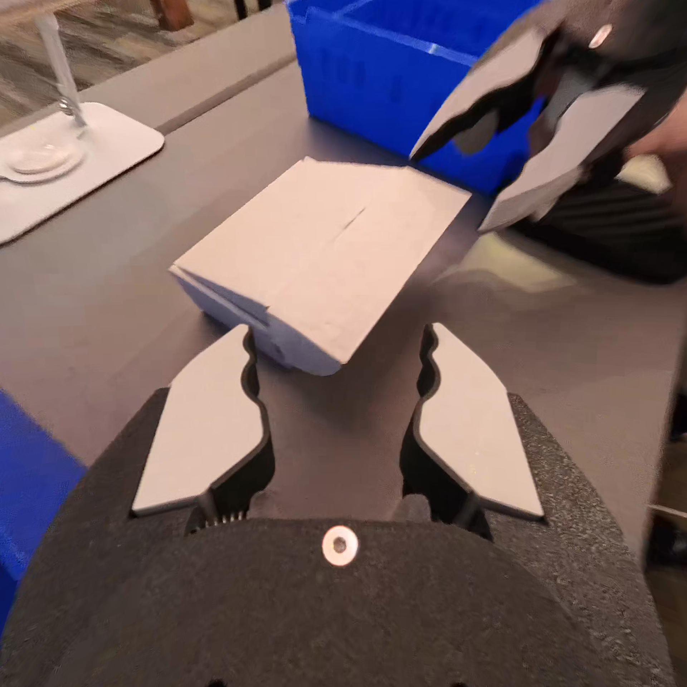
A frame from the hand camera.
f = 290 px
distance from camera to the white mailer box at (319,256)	17 cm
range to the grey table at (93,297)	25 cm
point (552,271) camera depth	27 cm
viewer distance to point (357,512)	18 cm
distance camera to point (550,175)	16 cm
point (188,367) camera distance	10 cm
